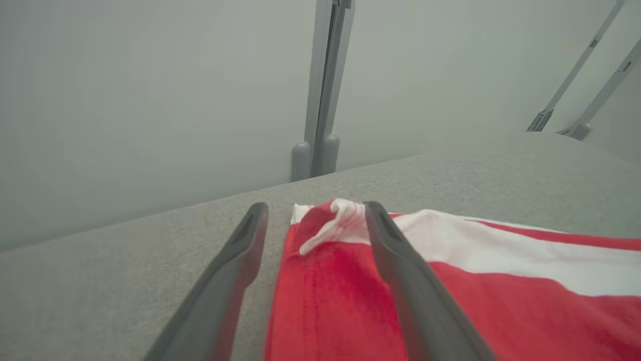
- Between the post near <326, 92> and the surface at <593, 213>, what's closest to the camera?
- The surface at <593, 213>
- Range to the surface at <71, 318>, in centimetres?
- 11.6 centimetres
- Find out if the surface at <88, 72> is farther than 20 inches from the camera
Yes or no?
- No
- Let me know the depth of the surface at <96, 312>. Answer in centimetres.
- 11.9 centimetres
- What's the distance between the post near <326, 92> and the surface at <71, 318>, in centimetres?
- 46.1 centimetres
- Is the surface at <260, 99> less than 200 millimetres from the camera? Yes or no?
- No
